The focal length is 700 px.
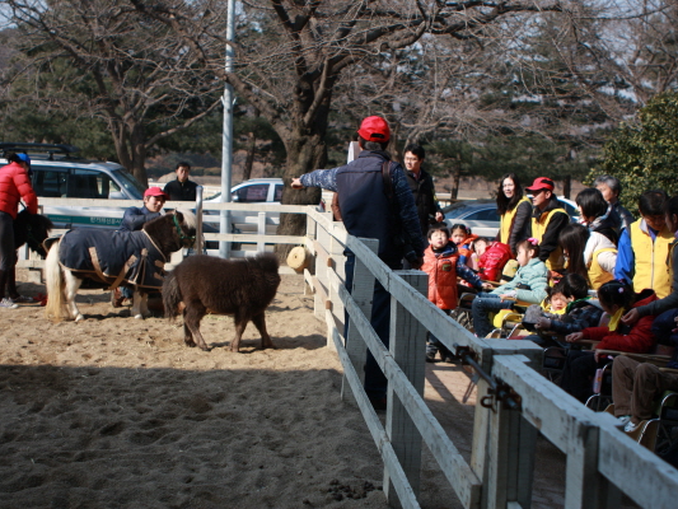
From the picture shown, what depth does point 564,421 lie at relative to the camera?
1.54 metres

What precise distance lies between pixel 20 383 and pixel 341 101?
52.0 ft

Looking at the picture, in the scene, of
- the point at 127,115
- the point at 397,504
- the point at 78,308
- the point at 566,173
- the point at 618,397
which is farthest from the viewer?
the point at 566,173

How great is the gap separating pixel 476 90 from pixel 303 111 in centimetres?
1027

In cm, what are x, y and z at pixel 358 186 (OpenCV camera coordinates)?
(13, -45, 461)

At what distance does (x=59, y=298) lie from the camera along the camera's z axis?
7.38 metres

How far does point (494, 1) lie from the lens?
34.1ft

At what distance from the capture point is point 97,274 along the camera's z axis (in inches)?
291

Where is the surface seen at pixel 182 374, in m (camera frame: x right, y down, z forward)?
(-1.23, 0.95, 5.54)

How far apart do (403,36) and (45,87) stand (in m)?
16.3

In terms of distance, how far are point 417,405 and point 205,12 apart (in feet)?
35.6

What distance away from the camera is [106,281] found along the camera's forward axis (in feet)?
24.6

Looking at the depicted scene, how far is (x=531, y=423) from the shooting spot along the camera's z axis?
70.5 inches

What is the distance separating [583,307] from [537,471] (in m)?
1.50

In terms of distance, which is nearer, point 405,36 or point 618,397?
point 618,397

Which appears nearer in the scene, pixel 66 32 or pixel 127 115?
pixel 66 32

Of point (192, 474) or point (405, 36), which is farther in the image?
point (405, 36)

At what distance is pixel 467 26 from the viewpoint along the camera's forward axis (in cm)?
965

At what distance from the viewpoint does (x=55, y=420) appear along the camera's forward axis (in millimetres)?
4356

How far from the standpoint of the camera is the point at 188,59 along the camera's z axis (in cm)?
1226

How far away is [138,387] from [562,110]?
2180 centimetres

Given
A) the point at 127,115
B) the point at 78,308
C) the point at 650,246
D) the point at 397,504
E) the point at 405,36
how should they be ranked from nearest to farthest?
the point at 397,504, the point at 650,246, the point at 78,308, the point at 405,36, the point at 127,115

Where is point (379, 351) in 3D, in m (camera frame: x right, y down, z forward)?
(0.19, 0.46, 3.29)
